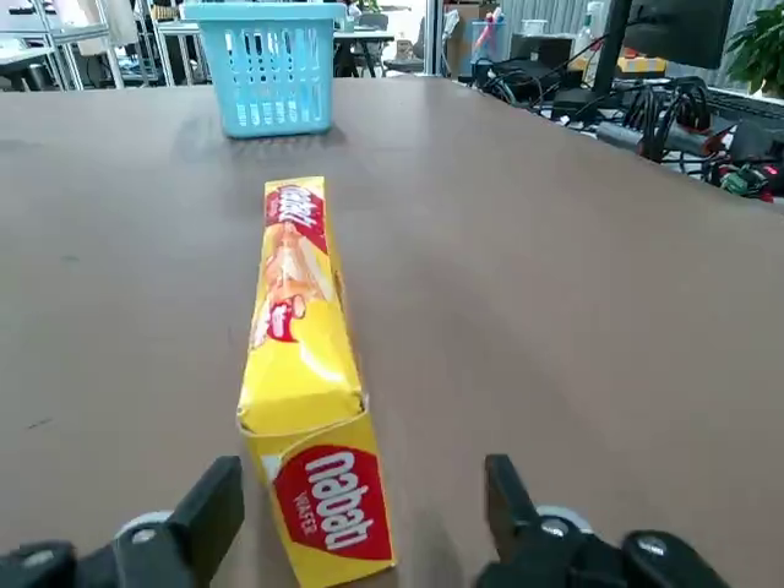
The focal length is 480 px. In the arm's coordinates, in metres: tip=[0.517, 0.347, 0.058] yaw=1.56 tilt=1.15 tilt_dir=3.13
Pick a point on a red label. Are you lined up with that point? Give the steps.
Red label: pixel (327, 486)
Where the gripper would land if it went straight down: (367, 462)
Gap right in the image ≈ -0.011 m
Gap up in the image ≈ -0.015 m
Image right, in the arm's axes = (cos(yaw), sin(yaw)) = (cos(1.56), sin(1.56)) = (0.011, 1.000)
Image up, in the arm's axes = (-sin(yaw), cos(yaw)) = (-1.000, 0.011)
Move = gap right · image right + gap up · image up = -0.011 · (0.011, 1.000) + (-0.015) · (-1.000, 0.011) = (0.015, -0.011) m
Target = tip + move = (0.517, 0.347) + (0.015, -0.011) = (0.532, 0.336) m
Length of the move = √(0.015² + (-0.011)²) = 0.019 m
Lined up (within 0.02 m)? 0.019 < 0.02, so yes
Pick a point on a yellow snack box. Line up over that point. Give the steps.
Yellow snack box: pixel (306, 425)
Where the gripper would land if it went straight down: (367, 462)
Gap right in the image ≈ -0.015 m
Gap up in the image ≈ -0.016 m (measured in the arm's xy plane; from this camera angle, the point appears above the landing spot)
Image right, in the arm's axes = (cos(yaw), sin(yaw)) = (cos(1.56), sin(1.56)) = (0.011, 1.000)
Image up, in the arm's axes = (-sin(yaw), cos(yaw)) = (-1.000, 0.011)
Move = gap right · image right + gap up · image up = -0.015 · (0.011, 1.000) + (-0.016) · (-1.000, 0.011) = (0.016, -0.015) m
Target = tip + move = (0.517, 0.347) + (0.016, -0.015) = (0.533, 0.332) m
Length of the move = √(0.016² + (-0.015)²) = 0.022 m
Already lined up (within 0.02 m)? 0.022 ≥ 0.02, so no
